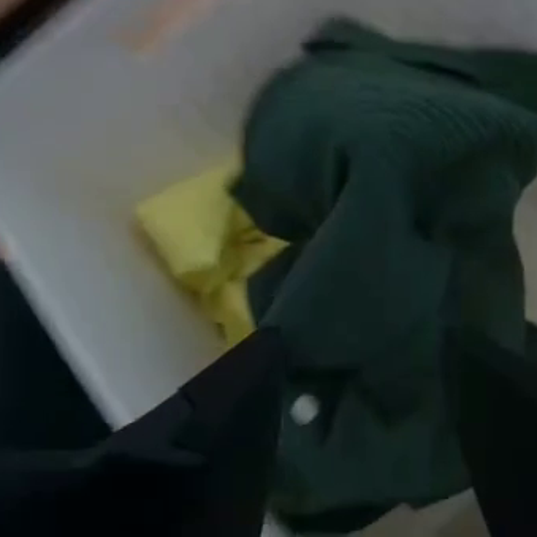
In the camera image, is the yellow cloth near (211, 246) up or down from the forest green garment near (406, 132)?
down
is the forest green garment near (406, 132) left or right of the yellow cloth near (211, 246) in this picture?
right
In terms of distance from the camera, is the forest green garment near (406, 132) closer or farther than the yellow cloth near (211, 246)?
closer
